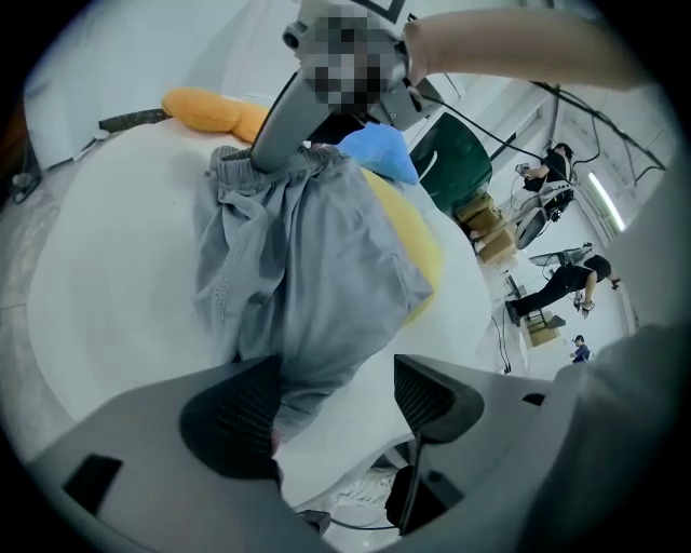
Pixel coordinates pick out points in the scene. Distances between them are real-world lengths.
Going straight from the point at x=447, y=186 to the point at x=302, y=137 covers 1.57 m.
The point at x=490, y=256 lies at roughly 1.59 m from the camera.
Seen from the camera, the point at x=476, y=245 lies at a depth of 1.59 m.
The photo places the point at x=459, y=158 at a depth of 0.90 m.
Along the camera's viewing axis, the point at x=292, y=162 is 0.13 m out.
